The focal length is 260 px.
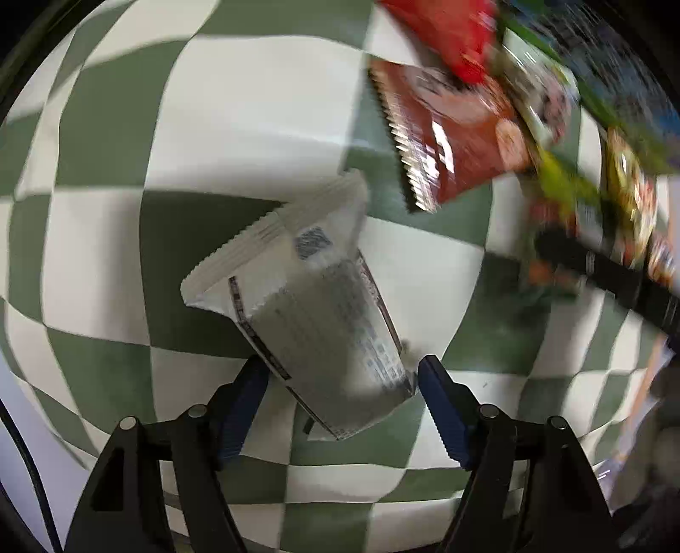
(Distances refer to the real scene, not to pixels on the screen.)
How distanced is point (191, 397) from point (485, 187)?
0.177 meters

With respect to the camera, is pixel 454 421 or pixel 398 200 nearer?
pixel 454 421

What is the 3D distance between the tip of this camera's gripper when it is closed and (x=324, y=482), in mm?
95

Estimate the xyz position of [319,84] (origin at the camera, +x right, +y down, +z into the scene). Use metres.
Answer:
(-0.008, -0.080, 0.080)

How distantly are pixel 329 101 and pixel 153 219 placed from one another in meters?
0.085

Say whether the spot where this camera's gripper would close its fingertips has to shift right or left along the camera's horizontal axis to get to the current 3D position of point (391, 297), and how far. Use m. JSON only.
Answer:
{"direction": "right", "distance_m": 0.022}

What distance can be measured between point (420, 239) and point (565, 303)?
11.7 centimetres

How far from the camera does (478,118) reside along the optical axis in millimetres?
90

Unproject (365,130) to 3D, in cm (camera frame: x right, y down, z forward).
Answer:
(1.0, -6.1, 8.9)

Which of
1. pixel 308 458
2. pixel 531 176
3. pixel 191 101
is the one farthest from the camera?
pixel 308 458

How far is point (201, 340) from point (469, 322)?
126mm

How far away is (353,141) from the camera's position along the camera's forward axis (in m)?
0.090

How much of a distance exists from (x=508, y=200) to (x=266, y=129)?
11.4cm

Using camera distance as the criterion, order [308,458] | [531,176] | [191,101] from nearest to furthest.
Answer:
[191,101] < [531,176] < [308,458]

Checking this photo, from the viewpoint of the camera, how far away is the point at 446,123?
90mm

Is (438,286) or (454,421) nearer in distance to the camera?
(454,421)

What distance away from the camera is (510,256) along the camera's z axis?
111 millimetres

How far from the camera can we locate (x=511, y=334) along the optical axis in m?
0.123

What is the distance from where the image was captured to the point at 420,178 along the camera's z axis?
0.096 m

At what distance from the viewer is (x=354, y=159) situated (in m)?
0.092

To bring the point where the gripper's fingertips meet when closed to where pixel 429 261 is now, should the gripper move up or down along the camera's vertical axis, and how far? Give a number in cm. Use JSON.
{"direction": "up", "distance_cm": 4.6}

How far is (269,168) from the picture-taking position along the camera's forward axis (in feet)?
0.289

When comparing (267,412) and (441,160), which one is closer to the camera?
(441,160)

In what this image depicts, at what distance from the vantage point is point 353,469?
137 millimetres

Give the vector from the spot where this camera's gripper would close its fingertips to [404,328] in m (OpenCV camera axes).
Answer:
(0.029, -0.016, -0.016)

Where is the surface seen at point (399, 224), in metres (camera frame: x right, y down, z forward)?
(0.024, -0.025, 0.102)

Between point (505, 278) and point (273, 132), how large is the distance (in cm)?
12.4
